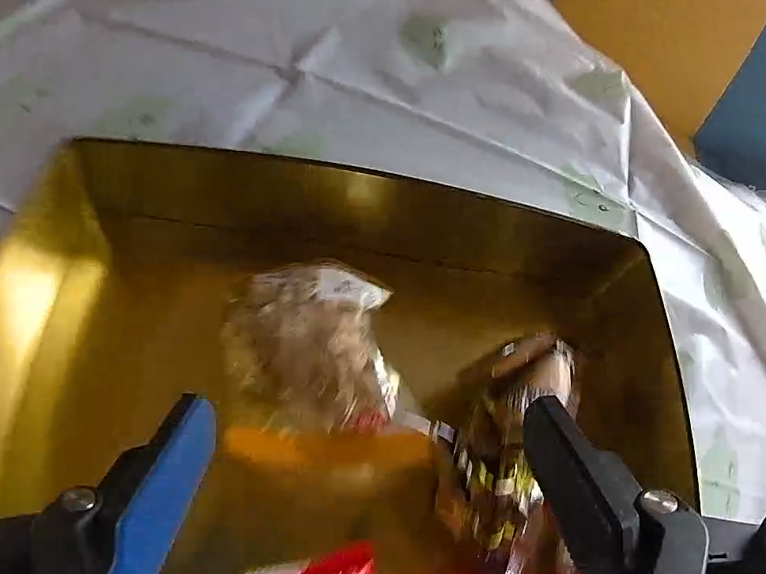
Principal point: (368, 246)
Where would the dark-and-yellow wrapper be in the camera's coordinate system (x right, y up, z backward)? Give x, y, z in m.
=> [0.043, -0.069, -0.155]
